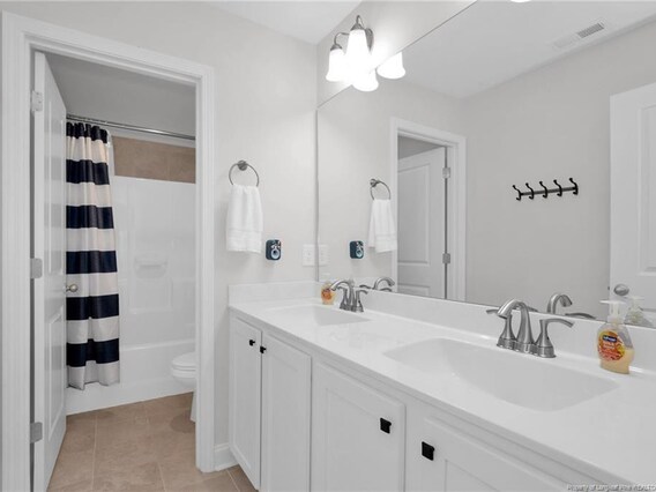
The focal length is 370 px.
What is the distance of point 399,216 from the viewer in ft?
5.60

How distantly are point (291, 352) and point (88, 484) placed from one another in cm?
134

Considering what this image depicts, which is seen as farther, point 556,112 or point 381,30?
point 381,30

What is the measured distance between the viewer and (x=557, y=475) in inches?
22.1

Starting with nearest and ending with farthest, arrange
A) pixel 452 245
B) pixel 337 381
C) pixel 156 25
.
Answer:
1. pixel 337 381
2. pixel 452 245
3. pixel 156 25

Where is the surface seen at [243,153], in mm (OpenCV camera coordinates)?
(-459, -501, 1960)

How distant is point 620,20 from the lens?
3.21 feet

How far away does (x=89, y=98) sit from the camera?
2521 mm

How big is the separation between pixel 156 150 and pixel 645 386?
11.1ft

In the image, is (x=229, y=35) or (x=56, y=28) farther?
(x=229, y=35)

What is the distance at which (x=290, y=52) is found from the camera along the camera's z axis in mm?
2135

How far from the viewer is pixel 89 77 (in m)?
2.22

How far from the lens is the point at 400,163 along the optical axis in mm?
1680

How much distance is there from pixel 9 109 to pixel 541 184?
1973 mm

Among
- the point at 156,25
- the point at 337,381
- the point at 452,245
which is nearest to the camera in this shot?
the point at 337,381

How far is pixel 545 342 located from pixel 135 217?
9.50 feet

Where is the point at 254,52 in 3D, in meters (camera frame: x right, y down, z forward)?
(-0.41, -1.07, 2.01)

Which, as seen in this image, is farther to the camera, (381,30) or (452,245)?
(381,30)

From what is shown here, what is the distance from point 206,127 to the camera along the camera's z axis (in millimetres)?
1844

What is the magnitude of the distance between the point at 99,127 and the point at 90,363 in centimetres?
173

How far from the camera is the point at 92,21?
1.61m

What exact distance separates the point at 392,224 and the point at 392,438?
41.7 inches

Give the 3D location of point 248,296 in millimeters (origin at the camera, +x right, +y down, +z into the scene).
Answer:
(-425, 269, 1949)
